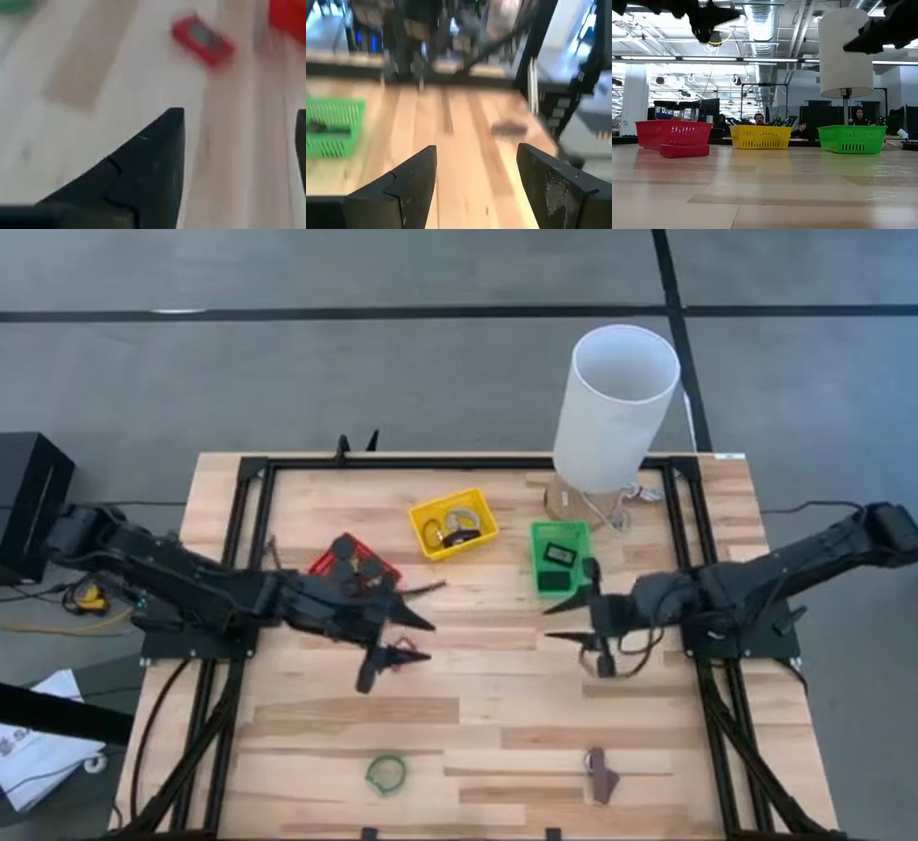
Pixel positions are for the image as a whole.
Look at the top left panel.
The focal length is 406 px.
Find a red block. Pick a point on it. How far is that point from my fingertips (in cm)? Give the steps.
Where the fingertips would meet: pixel (242, 126), depth ≈ 10.9 cm
Red block: pixel (203, 39), depth ≈ 40.4 cm
Ahead = object depth - fingertip depth = 40.4 - 10.9 = 29.5 cm
Right of the fingertips ≈ -1.0 cm
Down from the fingertips ≈ -3.7 cm
Straight-line distance = √(ahead² + right² + down²) = √(29.5² + (-1.0)² + (-3.7)²) = 29.7 cm
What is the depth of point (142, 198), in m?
0.062
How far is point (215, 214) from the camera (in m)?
0.284
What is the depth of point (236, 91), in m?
0.377
